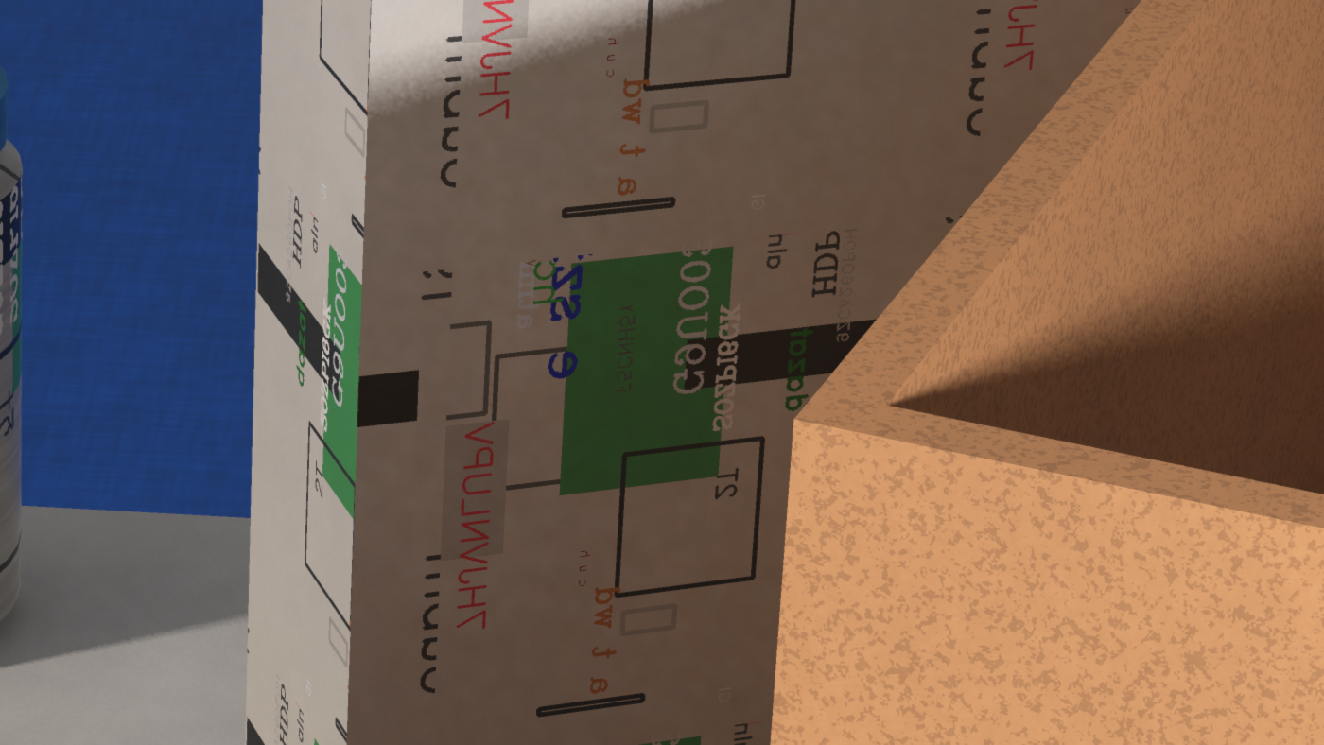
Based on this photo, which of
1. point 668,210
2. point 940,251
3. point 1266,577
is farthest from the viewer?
point 668,210

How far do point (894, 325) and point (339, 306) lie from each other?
21.1 centimetres

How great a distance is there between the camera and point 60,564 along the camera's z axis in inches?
43.30

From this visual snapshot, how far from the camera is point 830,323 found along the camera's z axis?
91.2cm

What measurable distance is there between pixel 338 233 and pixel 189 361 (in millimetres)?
1888

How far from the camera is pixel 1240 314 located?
0.89 metres

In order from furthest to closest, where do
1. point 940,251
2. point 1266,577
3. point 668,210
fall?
point 668,210 > point 940,251 > point 1266,577

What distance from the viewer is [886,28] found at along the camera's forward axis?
89.2 centimetres

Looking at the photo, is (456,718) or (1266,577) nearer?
(1266,577)

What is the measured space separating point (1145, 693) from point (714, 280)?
24.6 centimetres

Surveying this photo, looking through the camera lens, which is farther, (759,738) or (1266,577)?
(759,738)

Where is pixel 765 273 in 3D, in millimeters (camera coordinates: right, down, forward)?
(18, -17, 903)

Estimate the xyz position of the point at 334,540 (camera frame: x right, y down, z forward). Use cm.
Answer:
(-5.7, 2.9, 90.6)

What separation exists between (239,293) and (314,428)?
1.94 m

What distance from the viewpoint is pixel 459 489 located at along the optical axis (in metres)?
0.90

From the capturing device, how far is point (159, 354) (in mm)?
2769

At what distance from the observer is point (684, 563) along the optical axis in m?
0.92

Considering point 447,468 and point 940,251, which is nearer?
point 940,251

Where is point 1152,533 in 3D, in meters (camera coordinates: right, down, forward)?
(0.062, 0.020, 0.657)

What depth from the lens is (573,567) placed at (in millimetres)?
914

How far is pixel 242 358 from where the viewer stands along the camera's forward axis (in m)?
2.77

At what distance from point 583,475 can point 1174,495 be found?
0.26 meters

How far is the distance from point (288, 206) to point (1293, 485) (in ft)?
0.65
